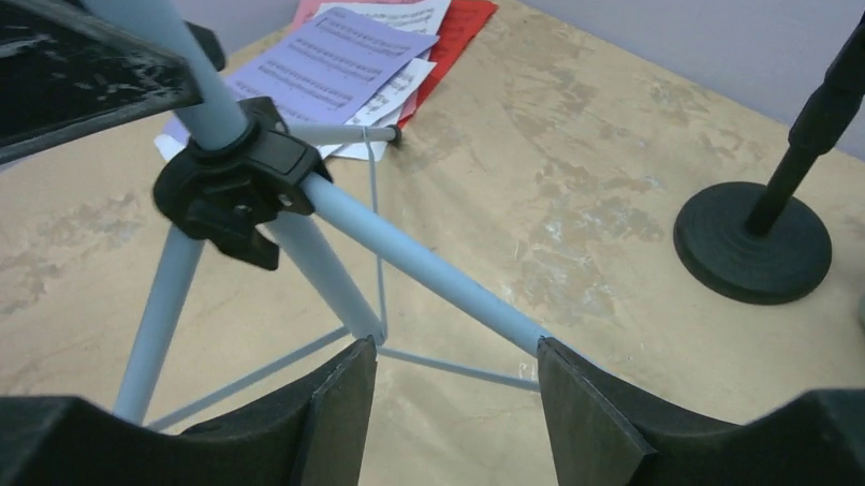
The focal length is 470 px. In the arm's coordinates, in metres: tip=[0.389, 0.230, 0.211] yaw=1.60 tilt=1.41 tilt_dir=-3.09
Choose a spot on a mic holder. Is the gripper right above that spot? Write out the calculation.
Mic holder: at (750, 234)
Going straight down, the gripper lands at: (500, 477)
Gap right in the picture ≈ 0.204 m
Gap up in the picture ≈ 0.153 m
Picture right, in the arm's axes = (cos(yaw), sin(yaw)) = (cos(1.60), sin(1.60)) = (-0.029, 1.000)
Picture up, in the arm's axes = (-sin(yaw), cos(yaw)) = (-1.000, -0.029)
Move = gap right · picture right + gap up · picture up = 0.204 · (-0.029, 1.000) + 0.153 · (-1.000, -0.029) = (-0.159, 0.200) m
Goal = tip + move = (0.389, 0.230) + (-0.159, 0.200) = (0.230, 0.430) m
Length of the move = √((-0.159)² + 0.200²) = 0.256 m
Lined up (within 0.02 m)? 0.256 ≥ 0.02, so no
